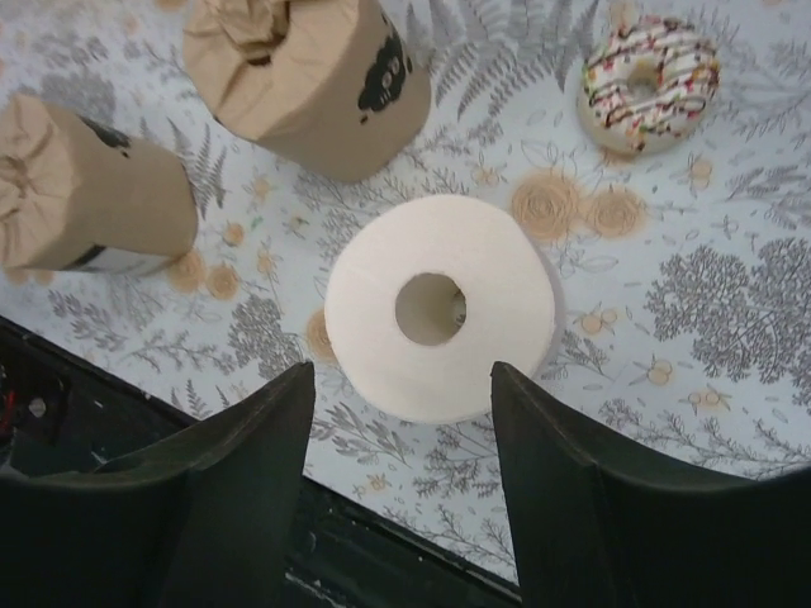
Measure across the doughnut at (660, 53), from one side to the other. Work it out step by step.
True span ≈ 6.6 cm
Edge pixels: (606, 44), (692, 130)
Span in the image = √((692 - 606)² + (130 - 44)²) = 122 px
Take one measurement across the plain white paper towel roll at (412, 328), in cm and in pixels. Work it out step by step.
True span ≈ 10.7 cm
Edge pixels: (346, 374), (532, 245)
Span in the image = √((532 - 346)² + (374 - 245)²) = 226 px
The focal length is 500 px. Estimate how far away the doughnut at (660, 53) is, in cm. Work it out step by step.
Depth = focal length × true span / span in the image = 500 × 6.6 / 122 = 27.0 cm
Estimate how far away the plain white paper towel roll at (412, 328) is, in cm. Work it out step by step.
Depth = focal length × true span / span in the image = 500 × 10.7 / 226 = 23.7 cm
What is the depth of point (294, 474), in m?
0.123
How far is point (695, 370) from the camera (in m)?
0.282
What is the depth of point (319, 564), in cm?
37.0
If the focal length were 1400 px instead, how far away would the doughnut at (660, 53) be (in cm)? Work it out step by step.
Depth = focal length × true span / span in the image = 1400 × 6.6 / 122 = 75.7 cm
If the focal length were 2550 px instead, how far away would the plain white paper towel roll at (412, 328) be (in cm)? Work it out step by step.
Depth = focal length × true span / span in the image = 2550 × 10.7 / 226 = 120.7 cm
